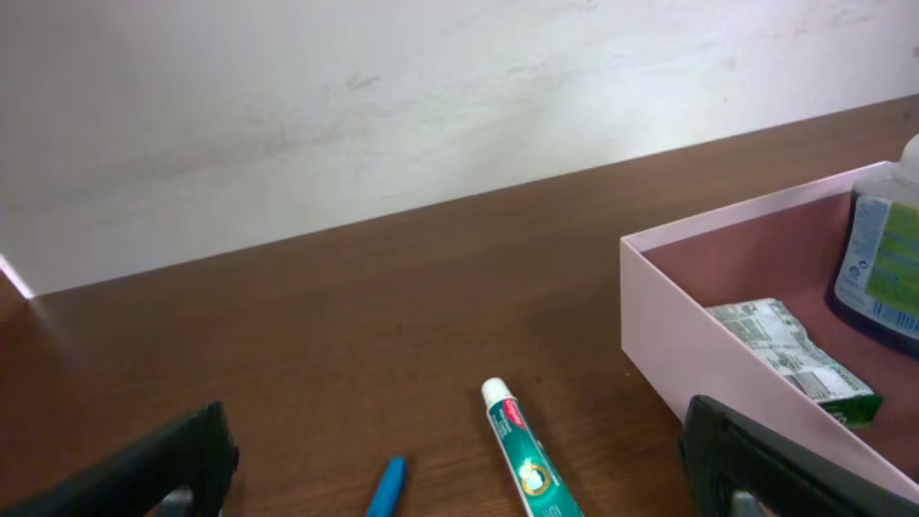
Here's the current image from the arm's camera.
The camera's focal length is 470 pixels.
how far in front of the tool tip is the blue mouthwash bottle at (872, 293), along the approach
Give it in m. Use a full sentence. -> In the gripper's forward direction, the gap from the tips to the blue mouthwash bottle at (872, 293) measures 0.176 metres.
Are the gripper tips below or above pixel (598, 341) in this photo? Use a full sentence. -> In the photo, the gripper tips are below pixel (598, 341).
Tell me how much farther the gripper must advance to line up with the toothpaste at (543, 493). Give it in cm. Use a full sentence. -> Counting only the direction the gripper points, the toothpaste at (543, 493) is ahead of the jaw tips by 8.9 centimetres.
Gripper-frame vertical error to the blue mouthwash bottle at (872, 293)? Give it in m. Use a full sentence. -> For the arm to point straight at the blue mouthwash bottle at (872, 293), its up/down shift in the gripper's own frame is 0.071 metres down.
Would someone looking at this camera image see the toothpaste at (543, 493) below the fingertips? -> Yes.
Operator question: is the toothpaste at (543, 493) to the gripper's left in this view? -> no
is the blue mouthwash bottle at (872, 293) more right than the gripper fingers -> yes
